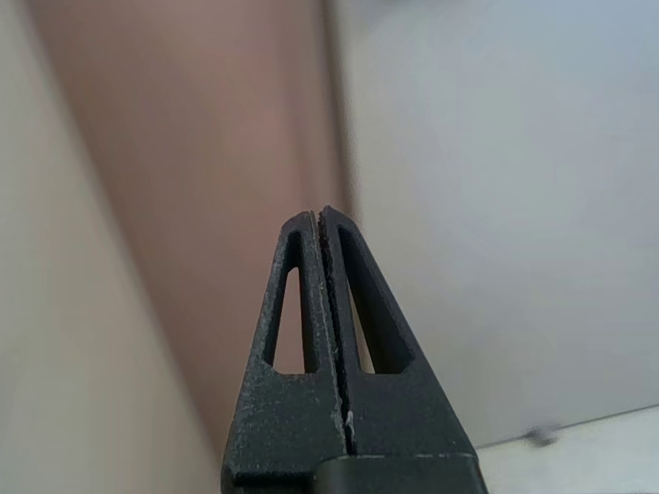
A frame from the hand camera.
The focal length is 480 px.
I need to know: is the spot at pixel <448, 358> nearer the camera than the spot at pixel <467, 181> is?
no
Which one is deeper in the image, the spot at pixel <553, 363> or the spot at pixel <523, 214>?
the spot at pixel <553, 363>
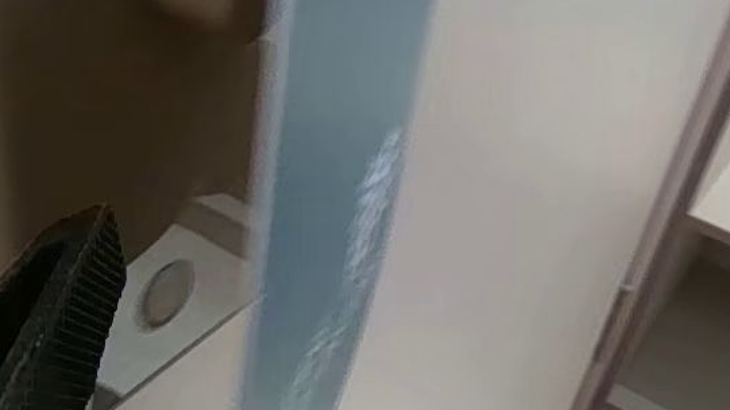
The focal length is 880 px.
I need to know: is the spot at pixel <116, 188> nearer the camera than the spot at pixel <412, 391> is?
yes
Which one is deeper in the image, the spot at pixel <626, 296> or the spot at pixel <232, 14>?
the spot at pixel <626, 296>
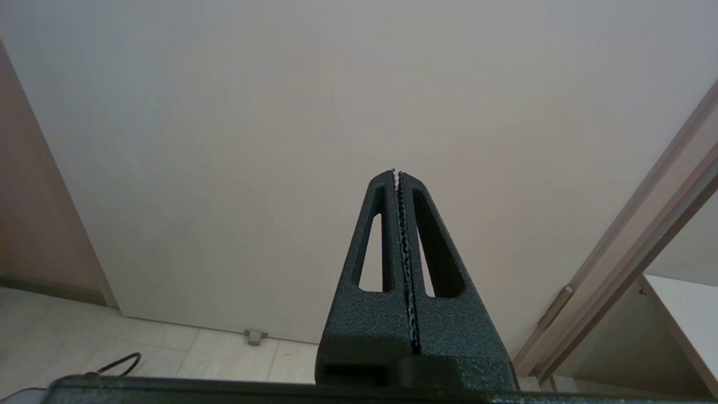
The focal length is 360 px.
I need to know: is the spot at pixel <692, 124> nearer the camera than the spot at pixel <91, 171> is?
yes
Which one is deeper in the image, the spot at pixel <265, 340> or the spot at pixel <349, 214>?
the spot at pixel <265, 340>
